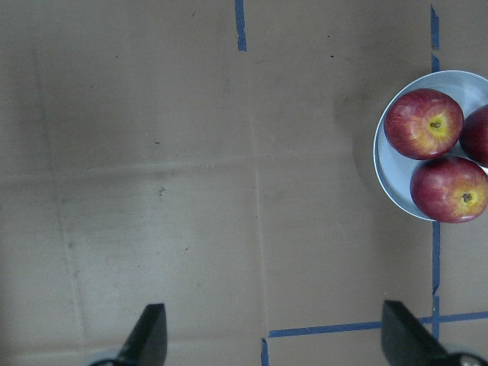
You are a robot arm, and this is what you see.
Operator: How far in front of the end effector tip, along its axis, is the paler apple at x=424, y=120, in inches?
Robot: 8.8 in.
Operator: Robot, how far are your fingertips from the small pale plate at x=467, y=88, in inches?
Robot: It's 16.1 in.
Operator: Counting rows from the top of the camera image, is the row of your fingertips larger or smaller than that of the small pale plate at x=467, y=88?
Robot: The row number is larger for the fingertips.
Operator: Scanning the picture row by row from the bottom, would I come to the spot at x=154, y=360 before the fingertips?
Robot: Yes.
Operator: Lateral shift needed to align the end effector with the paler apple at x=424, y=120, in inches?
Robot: 6.8 in right to line up with the paler apple at x=424, y=120.
